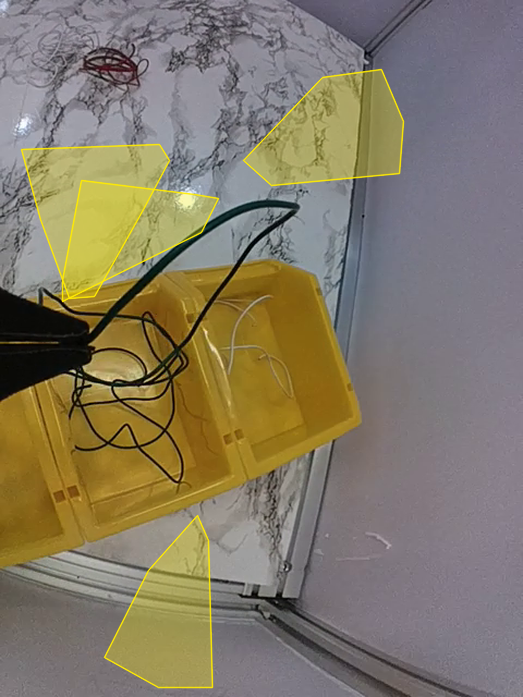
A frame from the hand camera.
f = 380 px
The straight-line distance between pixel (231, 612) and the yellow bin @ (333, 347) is 29.8 centimetres.
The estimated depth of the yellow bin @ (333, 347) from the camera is 32.2 centimetres.
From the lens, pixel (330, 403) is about 33.3 centimetres away.
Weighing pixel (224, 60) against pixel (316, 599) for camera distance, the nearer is pixel (316, 599).
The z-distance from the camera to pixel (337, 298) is 44.7 centimetres.
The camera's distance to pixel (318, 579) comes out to 33.3 centimetres.
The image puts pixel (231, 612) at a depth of 32.5 centimetres.
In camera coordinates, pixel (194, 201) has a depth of 38.4 centimetres.
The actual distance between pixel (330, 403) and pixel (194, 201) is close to 25.3 centimetres.
